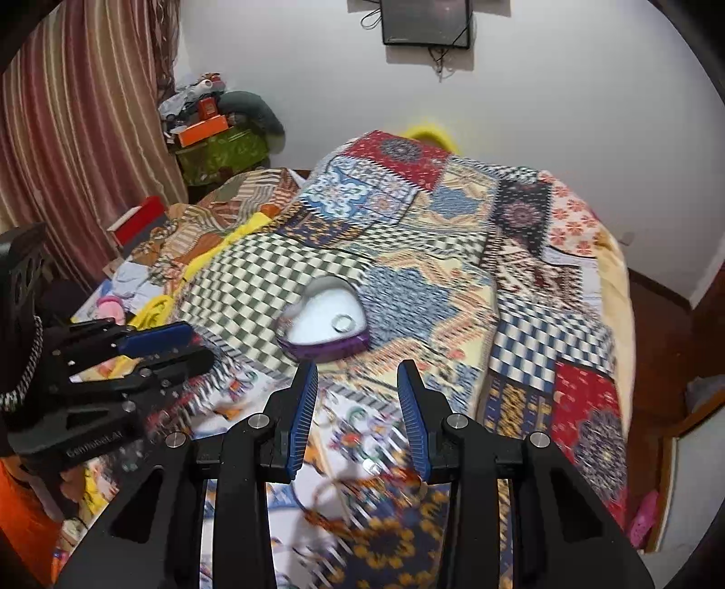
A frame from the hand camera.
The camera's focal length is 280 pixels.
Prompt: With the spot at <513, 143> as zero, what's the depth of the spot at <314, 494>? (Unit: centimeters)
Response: Approx. -85 cm

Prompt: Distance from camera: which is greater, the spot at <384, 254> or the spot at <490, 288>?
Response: The spot at <384, 254>

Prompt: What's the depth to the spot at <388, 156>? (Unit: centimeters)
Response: Approx. 63 cm

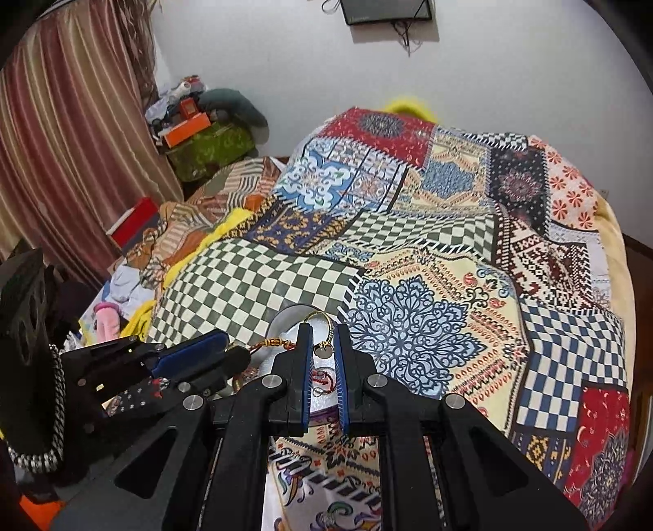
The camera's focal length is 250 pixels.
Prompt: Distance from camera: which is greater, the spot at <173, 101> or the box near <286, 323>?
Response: The spot at <173, 101>

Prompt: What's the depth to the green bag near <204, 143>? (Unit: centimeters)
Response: Approx. 124 cm

